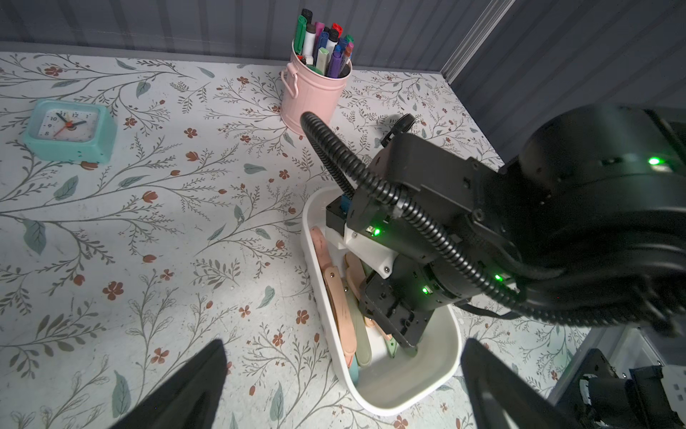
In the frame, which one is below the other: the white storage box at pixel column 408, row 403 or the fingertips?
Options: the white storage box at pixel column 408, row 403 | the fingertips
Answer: the white storage box at pixel column 408, row 403
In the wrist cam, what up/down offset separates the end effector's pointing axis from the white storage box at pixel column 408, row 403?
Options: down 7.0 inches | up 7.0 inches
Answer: down 7.0 inches
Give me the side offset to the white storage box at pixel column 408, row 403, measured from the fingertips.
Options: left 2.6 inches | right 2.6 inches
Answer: right 2.6 inches
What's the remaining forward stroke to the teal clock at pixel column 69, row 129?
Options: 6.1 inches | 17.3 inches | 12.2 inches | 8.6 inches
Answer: 8.6 inches
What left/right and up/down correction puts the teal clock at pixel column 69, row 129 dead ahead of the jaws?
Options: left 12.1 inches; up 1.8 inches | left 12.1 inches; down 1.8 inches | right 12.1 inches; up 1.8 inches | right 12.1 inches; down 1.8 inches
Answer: left 12.1 inches; up 1.8 inches
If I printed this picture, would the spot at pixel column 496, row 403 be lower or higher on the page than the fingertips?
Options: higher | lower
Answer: lower
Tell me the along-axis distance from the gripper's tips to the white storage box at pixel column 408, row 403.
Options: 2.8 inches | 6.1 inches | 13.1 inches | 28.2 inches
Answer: 2.8 inches
